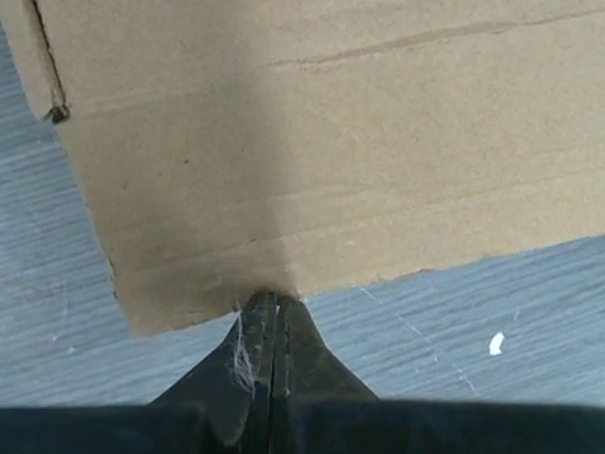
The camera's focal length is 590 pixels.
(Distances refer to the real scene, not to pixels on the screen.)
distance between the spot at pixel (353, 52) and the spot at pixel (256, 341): 6.4 centimeters.
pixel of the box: (398, 68)
